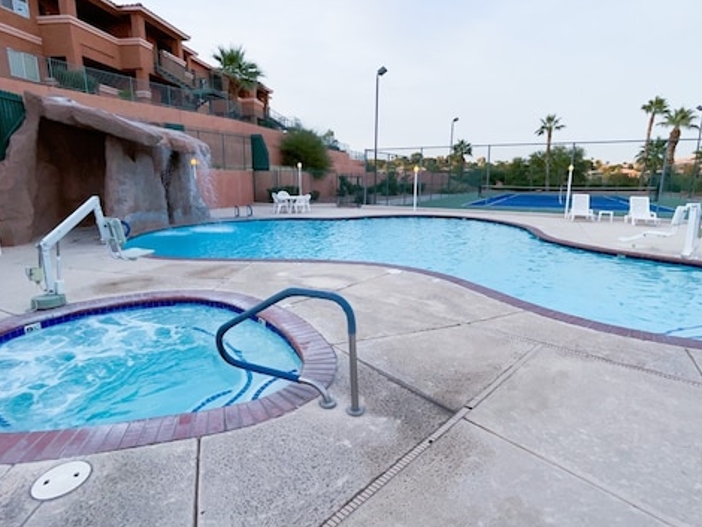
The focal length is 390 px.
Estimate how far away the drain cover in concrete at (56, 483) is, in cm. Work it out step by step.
Endpoints: (30, 496), (91, 465)
Actual span ≈ 31.3 cm
Span in pixels = √((91 - 30)² + (496 - 465)²) = 68 px
Depth = focal length × actual span / span in pixels = 390 × 31.3 / 68 = 179.5 cm
